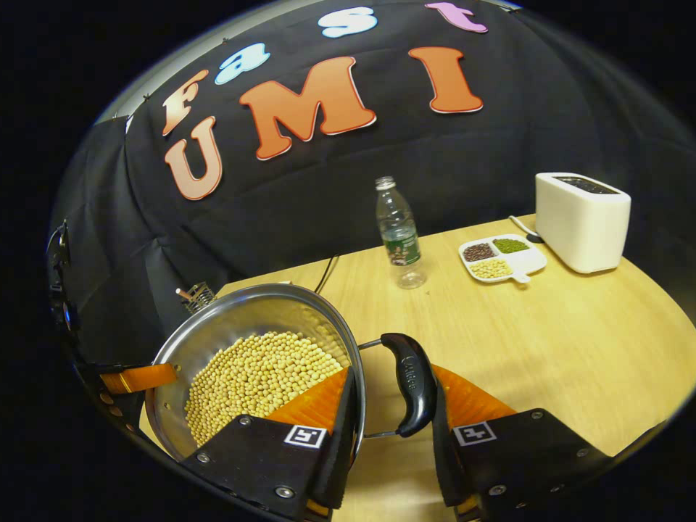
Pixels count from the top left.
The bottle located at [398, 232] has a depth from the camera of 36.4 cm.
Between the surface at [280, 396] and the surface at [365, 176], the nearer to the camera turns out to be the surface at [280, 396].
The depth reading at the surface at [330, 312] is 16.4 cm.
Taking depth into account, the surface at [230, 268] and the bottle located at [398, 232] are 74.8 cm apart.
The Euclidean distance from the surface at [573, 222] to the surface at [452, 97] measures 50.6 cm.
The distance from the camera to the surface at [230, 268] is 85.1 cm.
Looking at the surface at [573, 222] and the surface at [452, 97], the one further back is the surface at [452, 97].
